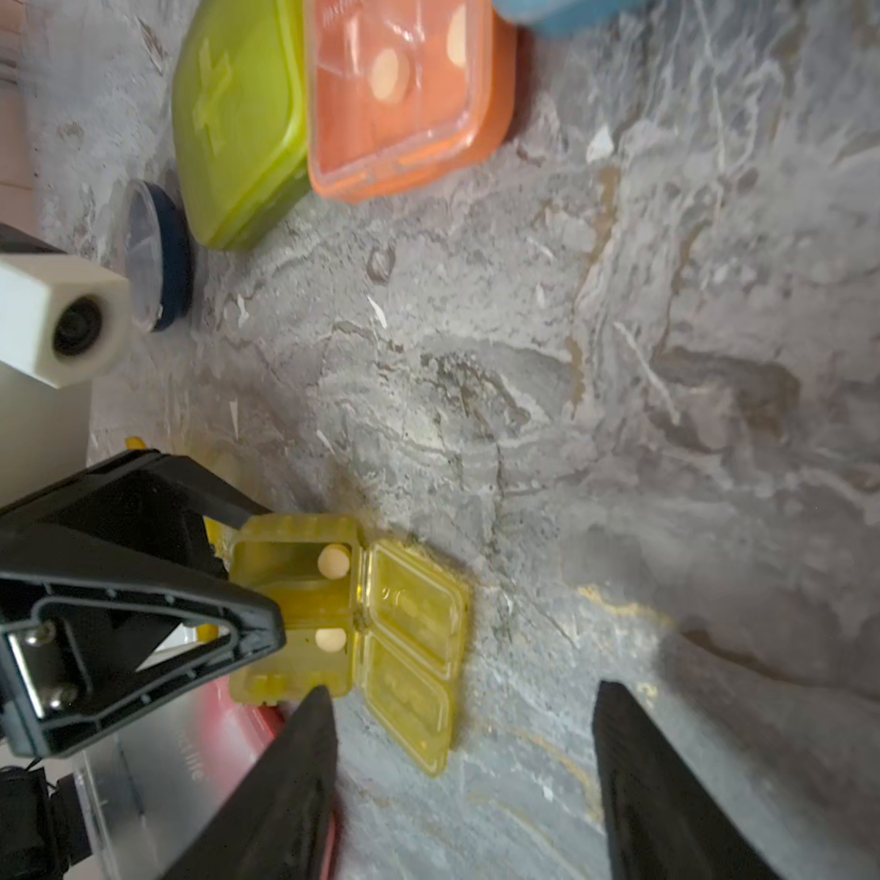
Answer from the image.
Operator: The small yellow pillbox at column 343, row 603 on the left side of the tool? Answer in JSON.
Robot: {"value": true}
